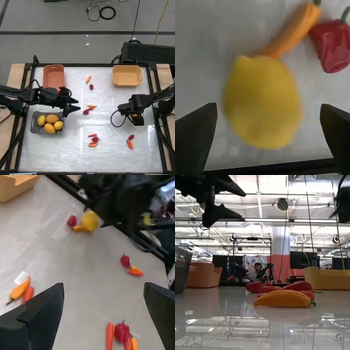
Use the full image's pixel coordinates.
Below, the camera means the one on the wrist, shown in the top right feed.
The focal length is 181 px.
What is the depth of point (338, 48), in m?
0.114
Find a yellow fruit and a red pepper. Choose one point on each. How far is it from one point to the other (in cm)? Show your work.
Yellow fruit: at (261, 102), depth ≈ 10.0 cm
Red pepper: at (332, 43), depth ≈ 11.3 cm
Difference across the image ≈ 5.8 cm
Depth difference = 11.3 − 10.0 = 1.3 cm
Straight-line distance = √(difference across the image² + depth difference²) = √(5.8² + 1.3²) = 5.9 cm
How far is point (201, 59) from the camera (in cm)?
12.9
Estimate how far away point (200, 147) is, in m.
0.081
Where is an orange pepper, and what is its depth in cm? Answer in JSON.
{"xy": [292, 32], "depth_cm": 11.5}
